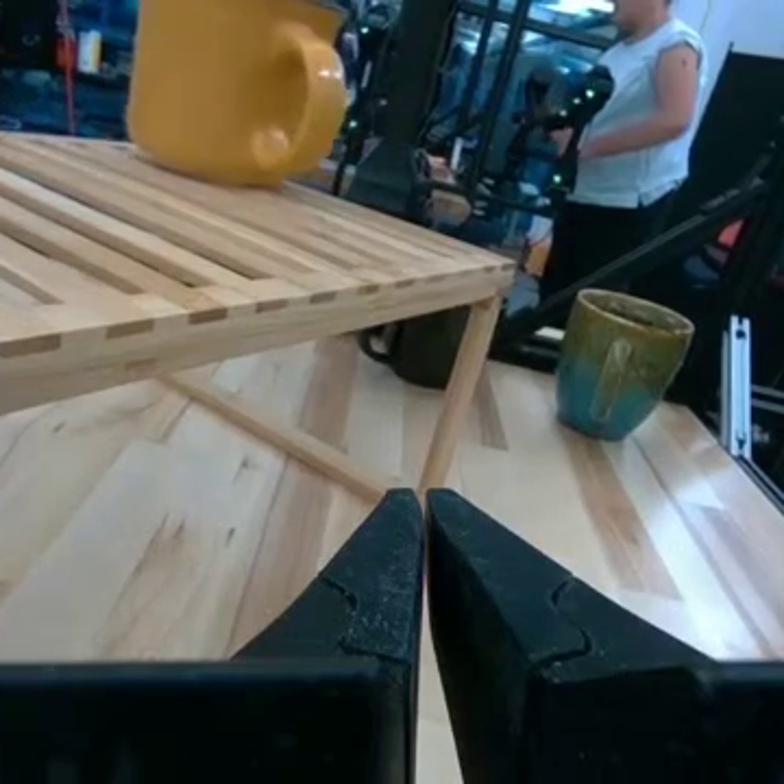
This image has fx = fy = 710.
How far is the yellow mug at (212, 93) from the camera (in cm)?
37.1
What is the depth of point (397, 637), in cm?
6.3
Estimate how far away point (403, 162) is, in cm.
65.3
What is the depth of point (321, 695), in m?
0.035
